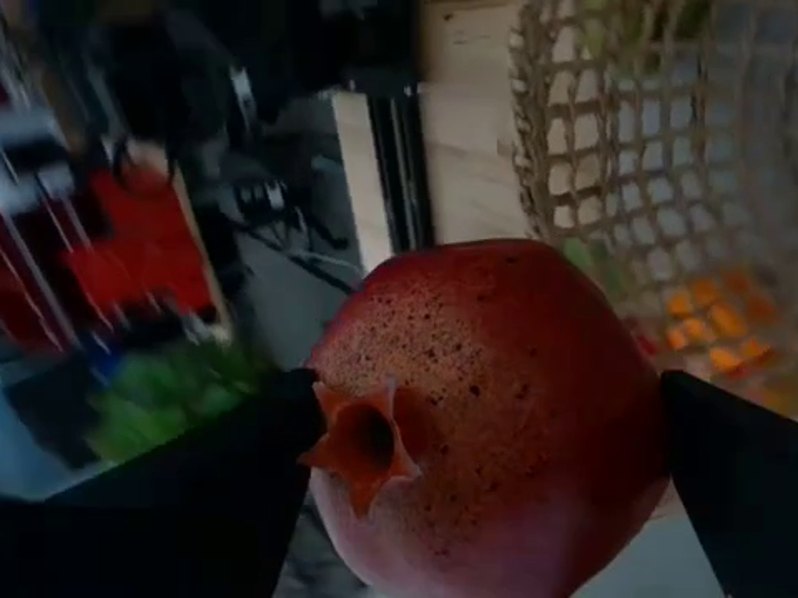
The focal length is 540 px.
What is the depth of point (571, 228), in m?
0.317
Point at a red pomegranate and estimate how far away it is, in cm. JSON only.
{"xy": [486, 457], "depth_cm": 8.2}
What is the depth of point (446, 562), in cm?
8.6
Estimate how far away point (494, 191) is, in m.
0.573
